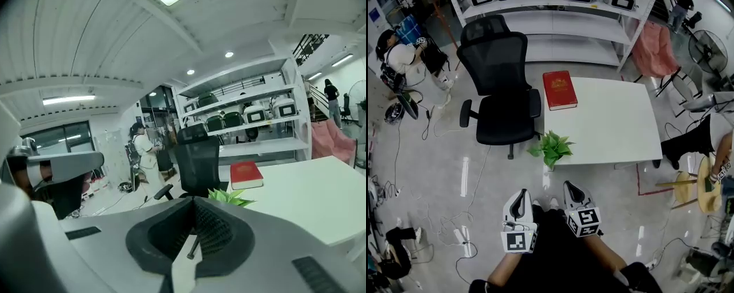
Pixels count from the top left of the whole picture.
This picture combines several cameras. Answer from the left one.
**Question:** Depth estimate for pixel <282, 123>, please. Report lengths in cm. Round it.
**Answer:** 314 cm

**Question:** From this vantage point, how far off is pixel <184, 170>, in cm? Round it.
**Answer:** 113 cm

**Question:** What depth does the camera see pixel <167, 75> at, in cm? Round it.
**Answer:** 240 cm

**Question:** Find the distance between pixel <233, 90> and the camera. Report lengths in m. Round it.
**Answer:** 6.00 m

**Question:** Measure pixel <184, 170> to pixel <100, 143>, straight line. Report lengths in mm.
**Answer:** 3327 mm

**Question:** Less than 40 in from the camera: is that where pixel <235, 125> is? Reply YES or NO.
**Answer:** NO

